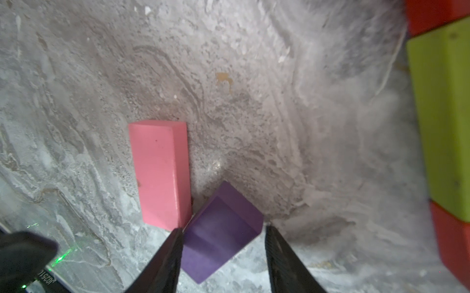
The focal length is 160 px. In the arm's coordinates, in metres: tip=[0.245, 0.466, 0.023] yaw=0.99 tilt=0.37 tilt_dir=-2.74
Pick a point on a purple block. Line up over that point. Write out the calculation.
Purple block: at (221, 228)
Going straight down, the gripper lands at: (226, 238)
Error right in the picture ≈ -0.001 m
Error up in the picture ≈ 0.012 m
Picture right, in the arm's axes = (cos(yaw), sin(yaw)) = (cos(0.99), sin(0.99)) = (0.549, 0.836)
Picture up, in the arm's axes = (-sin(yaw), cos(yaw)) = (-0.836, 0.549)
Move = error right · picture right + error up · picture up = -0.001 · (0.549, 0.836) + 0.012 · (-0.836, 0.549) = (-0.011, 0.006) m
Target = tip + move = (0.245, 0.466) + (-0.011, 0.006) = (0.234, 0.472) m
Length of the move = √((-0.011)² + 0.006²) = 0.013 m
Lined up already (within 0.02 m)? 0.013 < 0.02, so yes
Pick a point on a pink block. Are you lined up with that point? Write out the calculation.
Pink block: at (160, 172)
Going straight down, the gripper lands at: (226, 238)
Error right in the picture ≈ -0.035 m
Error up in the picture ≈ 0.037 m
Picture right, in the arm's axes = (cos(yaw), sin(yaw)) = (cos(0.99), sin(0.99)) = (0.549, 0.836)
Picture up, in the arm's axes = (-sin(yaw), cos(yaw)) = (-0.836, 0.549)
Move = error right · picture right + error up · picture up = -0.035 · (0.549, 0.836) + 0.037 · (-0.836, 0.549) = (-0.050, -0.009) m
Target = tip + move = (0.245, 0.466) + (-0.050, -0.009) = (0.195, 0.457) m
Length of the move = √((-0.050)² + (-0.009)²) = 0.051 m
Lined up (within 0.02 m)? 0.051 ≥ 0.02, so no
